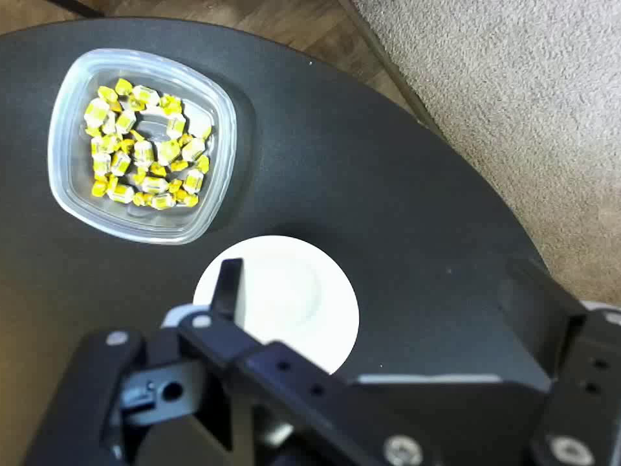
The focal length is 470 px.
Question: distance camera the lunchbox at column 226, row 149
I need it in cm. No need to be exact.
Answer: Roughly 44 cm from the viewpoint.

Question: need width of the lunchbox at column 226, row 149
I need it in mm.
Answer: 188 mm or so.

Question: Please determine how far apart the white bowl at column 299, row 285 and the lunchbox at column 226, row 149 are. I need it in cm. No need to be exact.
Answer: Approximately 16 cm.

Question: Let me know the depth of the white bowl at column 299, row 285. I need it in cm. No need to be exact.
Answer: Estimated at 51 cm.

